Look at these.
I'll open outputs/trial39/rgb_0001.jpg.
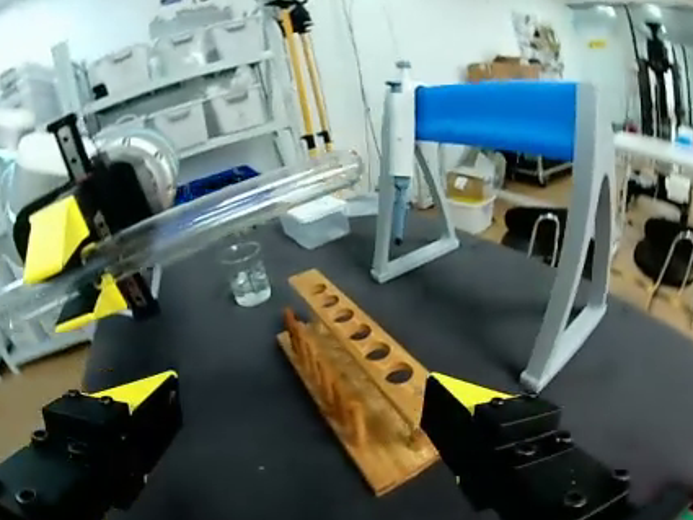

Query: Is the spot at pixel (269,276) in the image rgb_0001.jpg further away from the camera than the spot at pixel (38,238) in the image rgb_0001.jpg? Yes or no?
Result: yes
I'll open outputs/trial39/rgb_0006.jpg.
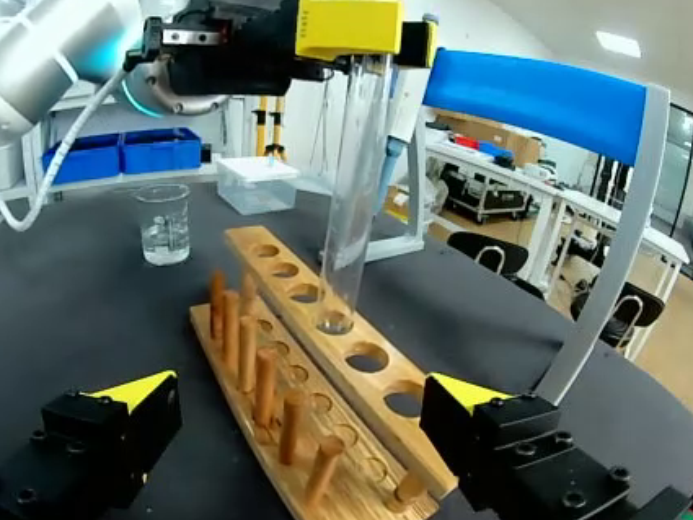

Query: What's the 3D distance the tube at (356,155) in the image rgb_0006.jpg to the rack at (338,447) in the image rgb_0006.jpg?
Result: 120 mm
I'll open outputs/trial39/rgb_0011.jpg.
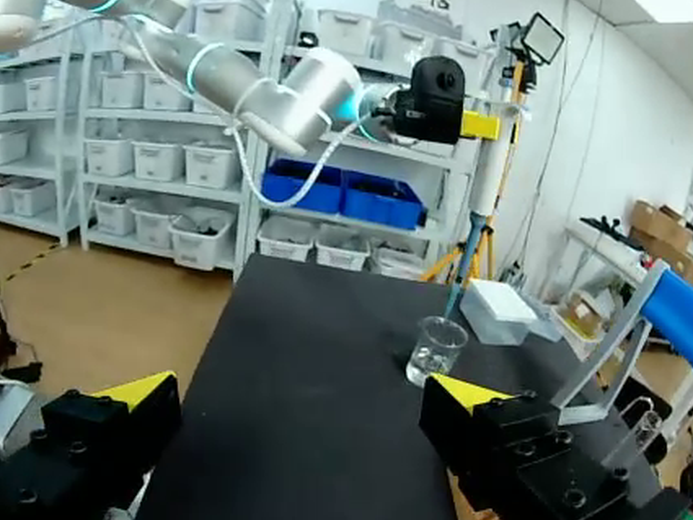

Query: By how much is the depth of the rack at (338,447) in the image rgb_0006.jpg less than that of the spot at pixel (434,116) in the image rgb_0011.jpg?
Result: 262 mm
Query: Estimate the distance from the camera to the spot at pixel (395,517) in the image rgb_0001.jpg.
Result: 207 mm
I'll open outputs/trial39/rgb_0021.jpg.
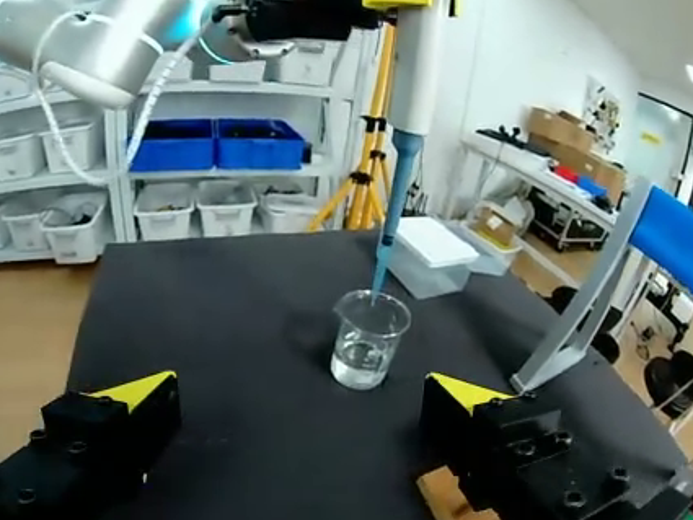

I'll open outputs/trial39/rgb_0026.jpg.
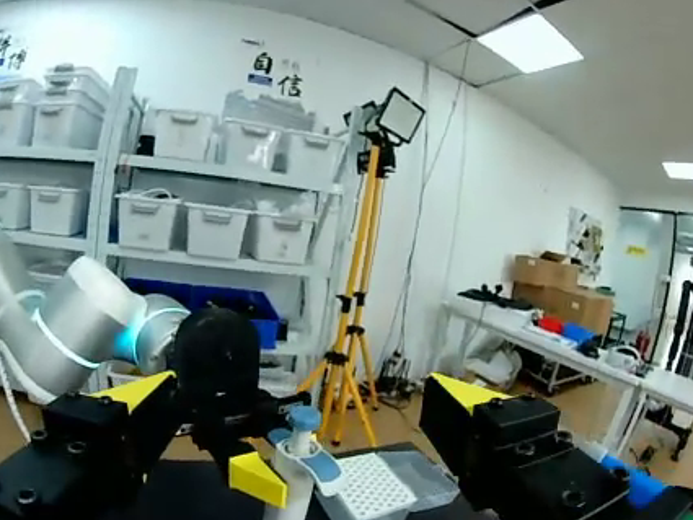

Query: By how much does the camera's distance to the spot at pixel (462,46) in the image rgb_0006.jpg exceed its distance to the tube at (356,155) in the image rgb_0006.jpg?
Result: 2960 mm
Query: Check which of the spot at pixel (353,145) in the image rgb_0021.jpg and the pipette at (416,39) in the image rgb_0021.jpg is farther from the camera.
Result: the spot at pixel (353,145) in the image rgb_0021.jpg
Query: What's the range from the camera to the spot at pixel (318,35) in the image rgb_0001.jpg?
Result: 2215 mm
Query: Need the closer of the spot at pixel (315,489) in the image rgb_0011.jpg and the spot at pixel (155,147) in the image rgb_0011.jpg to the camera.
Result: the spot at pixel (315,489) in the image rgb_0011.jpg
